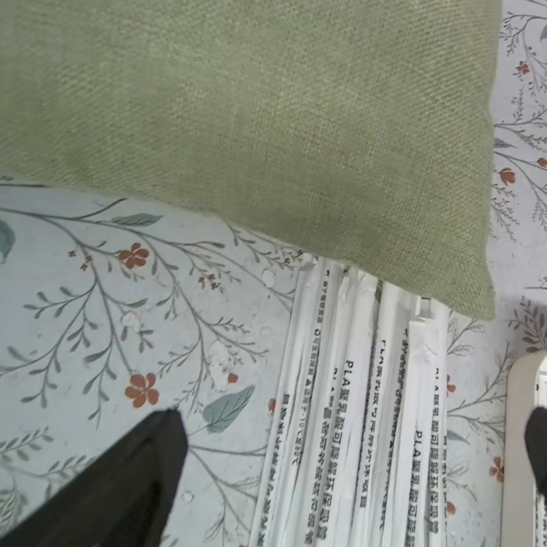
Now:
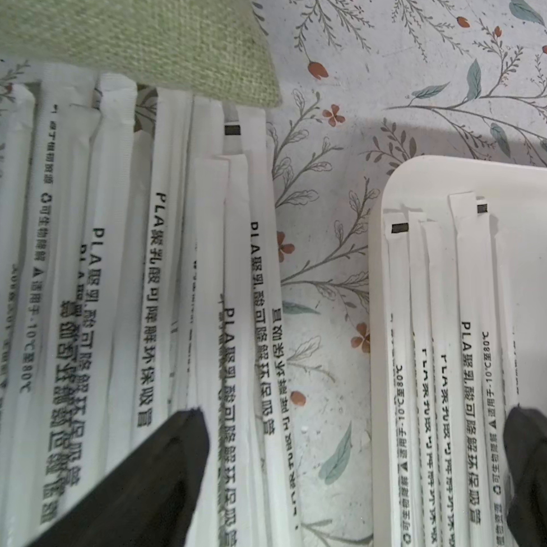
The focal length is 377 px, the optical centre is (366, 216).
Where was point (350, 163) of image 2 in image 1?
[496, 328]
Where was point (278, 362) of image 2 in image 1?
[443, 477]
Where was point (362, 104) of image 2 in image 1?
[507, 283]
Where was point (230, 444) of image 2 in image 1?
[411, 534]
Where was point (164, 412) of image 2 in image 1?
[372, 499]
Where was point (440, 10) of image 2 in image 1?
out of view
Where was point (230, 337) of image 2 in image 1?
[417, 452]
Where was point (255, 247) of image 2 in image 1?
[436, 387]
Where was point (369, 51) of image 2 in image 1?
[516, 244]
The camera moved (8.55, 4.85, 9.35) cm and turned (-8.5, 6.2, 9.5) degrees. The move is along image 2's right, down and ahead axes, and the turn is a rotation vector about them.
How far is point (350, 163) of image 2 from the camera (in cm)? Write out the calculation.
In image 1: (496, 328)
Lens distortion: small, but non-square pixels can throw off triangulation
Depth ≈ 20.7 cm
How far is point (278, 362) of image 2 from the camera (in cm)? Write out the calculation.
In image 1: (443, 477)
Lens distortion: small, but non-square pixels can throw off triangulation
Depth ≈ 17.5 cm
